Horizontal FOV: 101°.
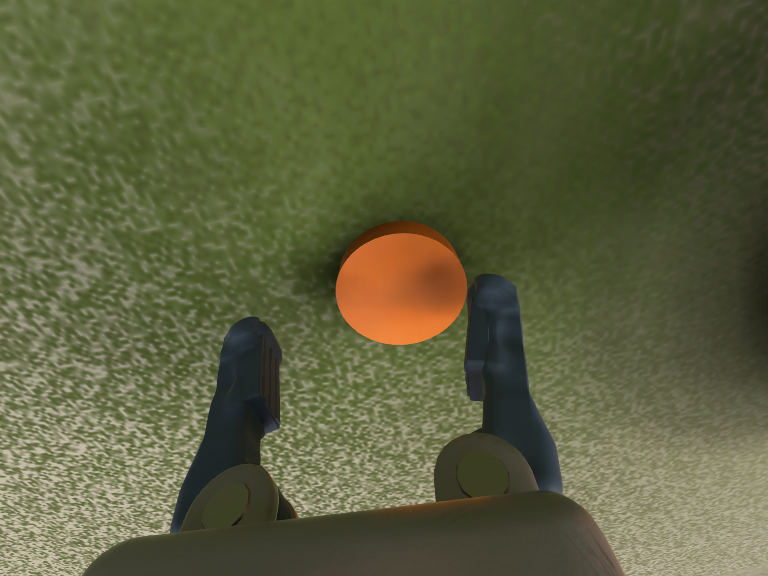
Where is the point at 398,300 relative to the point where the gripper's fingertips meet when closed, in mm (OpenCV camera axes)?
(12, -6, 16)

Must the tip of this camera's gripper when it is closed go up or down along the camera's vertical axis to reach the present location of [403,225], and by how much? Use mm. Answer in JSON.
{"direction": "up", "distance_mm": 37}

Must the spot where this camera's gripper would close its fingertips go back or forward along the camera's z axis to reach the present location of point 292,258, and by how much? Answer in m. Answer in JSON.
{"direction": "forward", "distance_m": 0.020}

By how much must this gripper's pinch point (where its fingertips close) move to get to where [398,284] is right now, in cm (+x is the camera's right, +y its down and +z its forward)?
(1.2, -1.3, 1.1)

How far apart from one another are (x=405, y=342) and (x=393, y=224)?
5.6 centimetres

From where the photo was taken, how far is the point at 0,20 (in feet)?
0.325

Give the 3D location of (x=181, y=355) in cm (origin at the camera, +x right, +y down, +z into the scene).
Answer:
(-10.9, 3.6, 17.1)

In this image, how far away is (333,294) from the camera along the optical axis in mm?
152

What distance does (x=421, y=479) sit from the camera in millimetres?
238

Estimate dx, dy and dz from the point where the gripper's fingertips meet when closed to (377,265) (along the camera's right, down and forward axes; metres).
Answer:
(0.003, -0.021, 0.007)

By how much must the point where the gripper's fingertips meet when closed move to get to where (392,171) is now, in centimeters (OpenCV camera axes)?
(0.9, -5.7, 0.1)

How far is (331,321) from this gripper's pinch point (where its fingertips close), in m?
0.044

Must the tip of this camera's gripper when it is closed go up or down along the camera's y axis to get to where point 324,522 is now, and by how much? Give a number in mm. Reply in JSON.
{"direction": "down", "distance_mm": 21}

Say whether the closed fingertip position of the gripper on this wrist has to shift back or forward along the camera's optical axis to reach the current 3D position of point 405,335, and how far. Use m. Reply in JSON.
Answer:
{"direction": "forward", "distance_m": 0.026}

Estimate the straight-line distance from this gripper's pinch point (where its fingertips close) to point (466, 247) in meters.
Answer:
0.054

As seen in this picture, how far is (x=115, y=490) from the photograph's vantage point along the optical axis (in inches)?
9.46

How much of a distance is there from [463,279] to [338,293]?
0.174 feet

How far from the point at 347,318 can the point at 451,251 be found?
2.13 inches

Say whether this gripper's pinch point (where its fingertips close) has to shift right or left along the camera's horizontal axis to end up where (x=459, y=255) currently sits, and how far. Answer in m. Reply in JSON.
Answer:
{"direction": "right", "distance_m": 0.039}

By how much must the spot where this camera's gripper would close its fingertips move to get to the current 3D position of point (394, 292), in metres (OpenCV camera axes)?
(0.010, -0.010, 0.013)
